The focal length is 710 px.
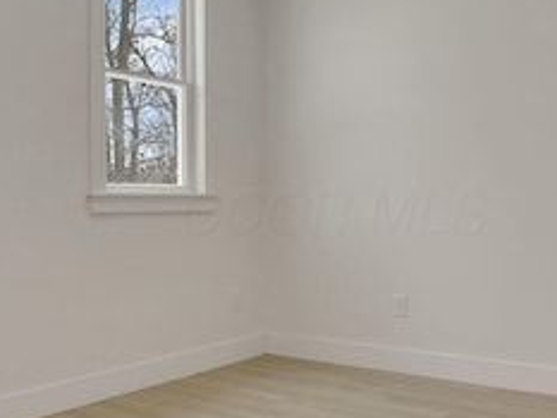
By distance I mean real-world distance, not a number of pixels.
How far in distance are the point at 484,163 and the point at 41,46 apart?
242cm

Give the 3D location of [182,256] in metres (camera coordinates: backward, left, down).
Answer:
(-4.35, 0.56, 0.29)

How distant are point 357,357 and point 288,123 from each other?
1624 mm

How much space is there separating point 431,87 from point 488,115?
411mm

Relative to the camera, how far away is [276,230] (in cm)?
487

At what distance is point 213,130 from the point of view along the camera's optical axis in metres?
4.58

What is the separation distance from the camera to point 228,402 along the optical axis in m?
3.72

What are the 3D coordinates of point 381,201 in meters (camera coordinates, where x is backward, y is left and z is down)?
(-4.38, -0.65, -0.05)

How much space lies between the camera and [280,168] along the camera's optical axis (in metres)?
4.87

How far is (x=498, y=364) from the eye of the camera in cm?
389

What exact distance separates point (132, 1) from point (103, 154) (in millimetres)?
968

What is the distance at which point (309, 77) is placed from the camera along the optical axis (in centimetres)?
473

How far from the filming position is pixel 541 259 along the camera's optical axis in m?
3.75

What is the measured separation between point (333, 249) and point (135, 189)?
1.31m

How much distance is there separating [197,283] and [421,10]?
7.05 feet

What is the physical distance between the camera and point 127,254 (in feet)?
13.2

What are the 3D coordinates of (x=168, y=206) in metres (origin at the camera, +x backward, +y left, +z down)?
(-4.24, 0.63, -0.02)

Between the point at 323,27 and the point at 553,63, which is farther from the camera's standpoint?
the point at 323,27

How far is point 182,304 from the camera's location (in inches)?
171

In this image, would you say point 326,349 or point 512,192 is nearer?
point 512,192

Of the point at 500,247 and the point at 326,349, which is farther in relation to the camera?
the point at 326,349
